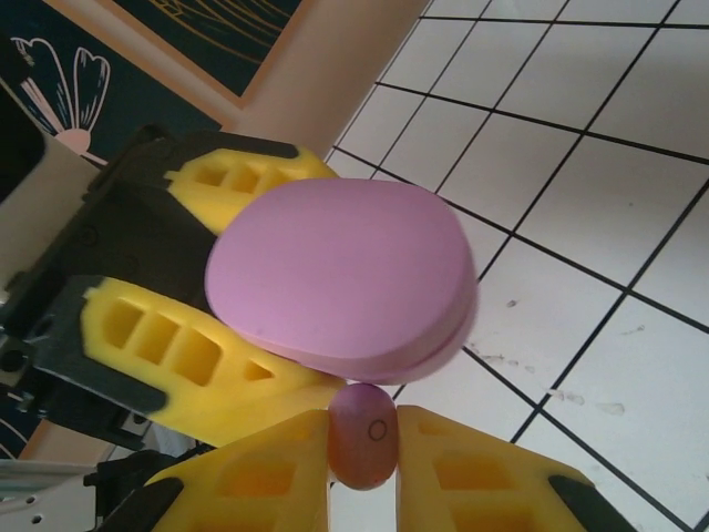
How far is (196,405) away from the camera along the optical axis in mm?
90

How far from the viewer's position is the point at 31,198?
0.411 ft

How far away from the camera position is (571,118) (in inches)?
14.54

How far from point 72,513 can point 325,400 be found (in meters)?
0.330

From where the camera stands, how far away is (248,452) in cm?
7.1

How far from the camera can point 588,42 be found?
0.385 m

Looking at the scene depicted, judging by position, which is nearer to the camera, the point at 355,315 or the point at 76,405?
the point at 355,315

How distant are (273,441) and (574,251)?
12.27 inches

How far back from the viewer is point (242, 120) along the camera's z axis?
1.929 ft

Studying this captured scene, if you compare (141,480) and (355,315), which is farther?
(141,480)

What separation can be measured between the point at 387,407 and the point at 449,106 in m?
0.445

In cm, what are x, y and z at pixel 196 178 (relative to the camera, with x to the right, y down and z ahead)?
(-4.6, -2.7, 12.7)

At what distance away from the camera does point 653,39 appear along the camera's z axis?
0.346 meters

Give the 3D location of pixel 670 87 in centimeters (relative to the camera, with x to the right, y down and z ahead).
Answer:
(23.6, -13.7, 32.3)

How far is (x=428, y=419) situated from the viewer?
0.271 feet

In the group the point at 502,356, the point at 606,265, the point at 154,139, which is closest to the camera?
the point at 154,139

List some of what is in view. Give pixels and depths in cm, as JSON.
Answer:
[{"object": "pinkish earbud", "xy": [360, 427], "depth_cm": 8.5}]

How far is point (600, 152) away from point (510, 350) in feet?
0.562
